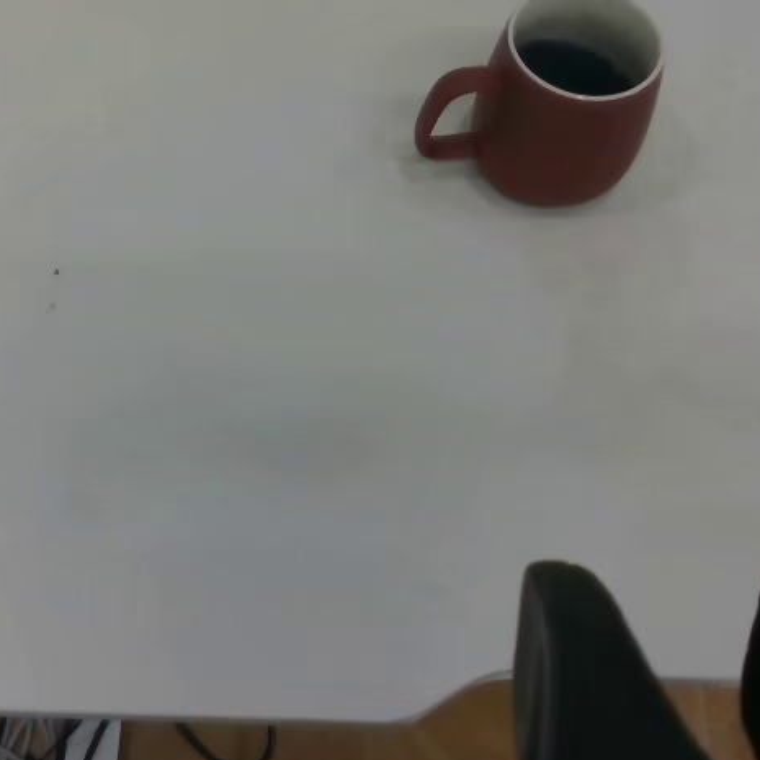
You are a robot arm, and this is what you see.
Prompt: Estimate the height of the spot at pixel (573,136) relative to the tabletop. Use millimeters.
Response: 69 millimeters

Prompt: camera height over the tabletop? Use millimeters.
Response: 467 millimeters

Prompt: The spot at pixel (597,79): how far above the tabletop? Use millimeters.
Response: 61 millimeters

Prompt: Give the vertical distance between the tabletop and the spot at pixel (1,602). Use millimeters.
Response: 0 millimeters

